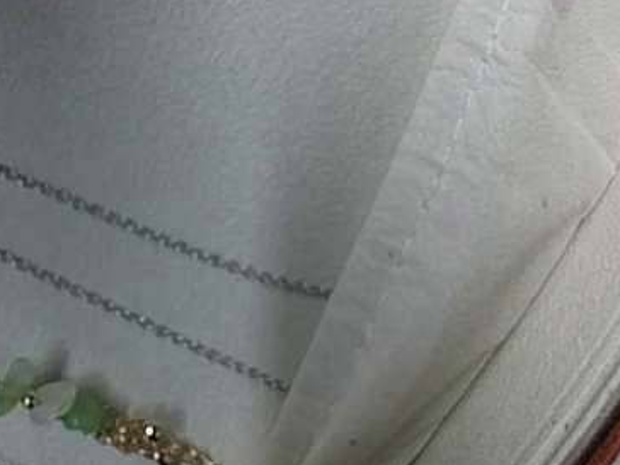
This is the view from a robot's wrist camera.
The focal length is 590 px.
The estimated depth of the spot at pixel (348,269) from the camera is 95 millimetres.
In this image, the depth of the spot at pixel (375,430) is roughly 102 millimetres.
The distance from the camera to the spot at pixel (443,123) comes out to 93 millimetres.
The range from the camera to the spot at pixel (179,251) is 85 millimetres.
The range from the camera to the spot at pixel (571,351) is 95 millimetres.
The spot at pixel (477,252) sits 99 millimetres from the camera.
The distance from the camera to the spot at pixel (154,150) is 80 millimetres.
